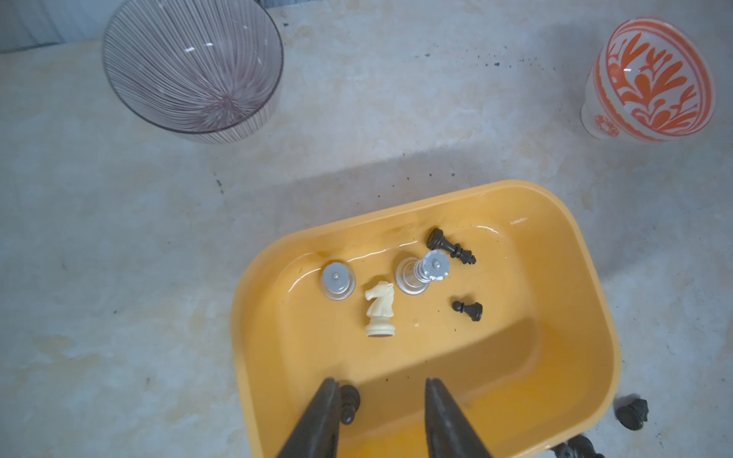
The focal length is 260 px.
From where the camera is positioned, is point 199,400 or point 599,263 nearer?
point 199,400

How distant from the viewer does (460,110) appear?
26.4 cm

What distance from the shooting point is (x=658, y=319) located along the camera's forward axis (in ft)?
0.84

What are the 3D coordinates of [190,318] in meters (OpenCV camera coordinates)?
(-0.144, 0.058, 0.201)

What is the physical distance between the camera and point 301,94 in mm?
244

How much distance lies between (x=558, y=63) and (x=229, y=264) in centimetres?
39.7

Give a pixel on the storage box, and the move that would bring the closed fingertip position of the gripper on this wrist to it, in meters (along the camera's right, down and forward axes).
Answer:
(570, 276), offset (0.149, -0.024, 0.099)

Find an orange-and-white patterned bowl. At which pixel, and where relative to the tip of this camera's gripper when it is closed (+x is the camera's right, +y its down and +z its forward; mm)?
(651, 79), offset (281, -203, 164)

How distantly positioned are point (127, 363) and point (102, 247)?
8.6 centimetres

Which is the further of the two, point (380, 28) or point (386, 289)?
point (380, 28)

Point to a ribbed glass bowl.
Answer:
(191,68)

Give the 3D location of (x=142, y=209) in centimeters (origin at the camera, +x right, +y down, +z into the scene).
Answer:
(-18.9, -2.3, 20.9)

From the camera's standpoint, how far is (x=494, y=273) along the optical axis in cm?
23.6

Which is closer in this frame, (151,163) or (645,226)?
(151,163)

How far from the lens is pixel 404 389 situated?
8.25 inches

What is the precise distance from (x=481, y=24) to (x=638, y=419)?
0.39 m

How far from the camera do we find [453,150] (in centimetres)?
25.5

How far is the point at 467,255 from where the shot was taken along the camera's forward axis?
22.4cm

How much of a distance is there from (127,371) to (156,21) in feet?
0.79

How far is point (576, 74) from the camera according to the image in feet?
0.96

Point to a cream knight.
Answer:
(380, 307)
